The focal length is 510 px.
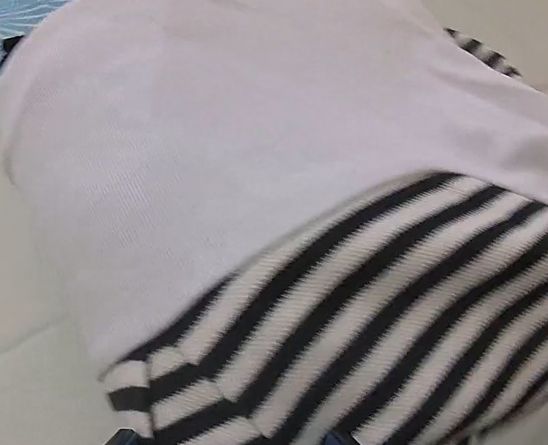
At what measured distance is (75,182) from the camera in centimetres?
18.7

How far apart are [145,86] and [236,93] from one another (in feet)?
0.123

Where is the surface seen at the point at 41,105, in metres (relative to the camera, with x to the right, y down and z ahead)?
(-0.101, -0.056, 0.203)

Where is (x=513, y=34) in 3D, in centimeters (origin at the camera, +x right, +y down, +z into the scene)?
(21.7, -18.0, 40.3)

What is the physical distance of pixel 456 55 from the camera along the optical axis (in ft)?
0.726

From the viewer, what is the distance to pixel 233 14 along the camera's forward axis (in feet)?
0.699

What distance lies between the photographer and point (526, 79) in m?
0.365

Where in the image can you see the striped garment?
(384, 302)

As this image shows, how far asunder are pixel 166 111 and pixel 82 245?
0.060 m

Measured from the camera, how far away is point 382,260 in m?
0.163

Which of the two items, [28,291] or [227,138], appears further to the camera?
[28,291]

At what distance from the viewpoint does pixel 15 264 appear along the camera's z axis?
0.791 ft

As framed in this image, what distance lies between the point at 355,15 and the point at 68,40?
0.133 m

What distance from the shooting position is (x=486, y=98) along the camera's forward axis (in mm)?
206

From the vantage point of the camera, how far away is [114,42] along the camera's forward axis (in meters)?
0.207

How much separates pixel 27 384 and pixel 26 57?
157 millimetres

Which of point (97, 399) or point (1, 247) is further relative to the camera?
point (1, 247)

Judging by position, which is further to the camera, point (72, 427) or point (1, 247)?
point (1, 247)
